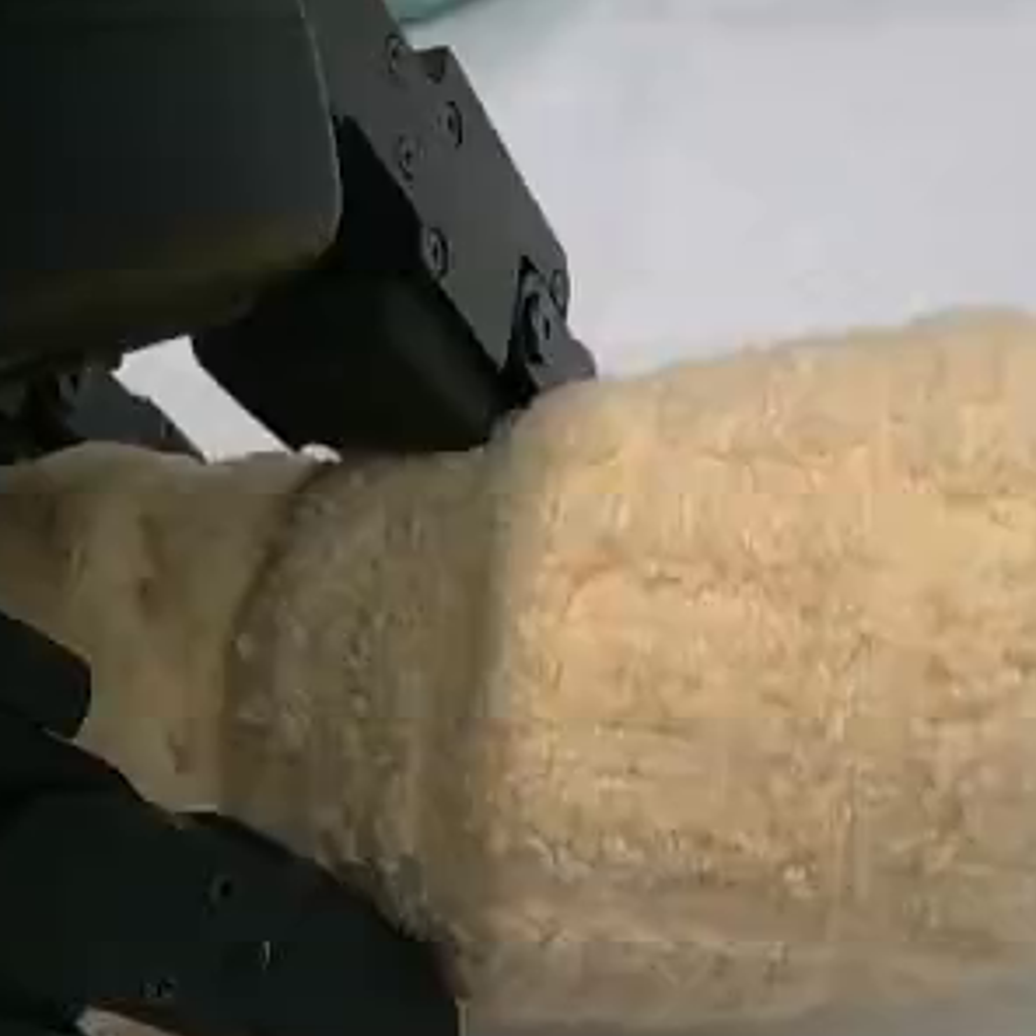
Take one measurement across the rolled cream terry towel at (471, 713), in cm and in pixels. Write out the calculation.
Real span ≈ 5.3 cm
Opposite edges: (439, 456), (511, 1022)
Span in pixels = sqrt((511 - 439)^2 + (1022 - 456)^2) = 571 px
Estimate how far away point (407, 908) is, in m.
0.123
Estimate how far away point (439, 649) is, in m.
0.121
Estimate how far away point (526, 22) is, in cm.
27.8
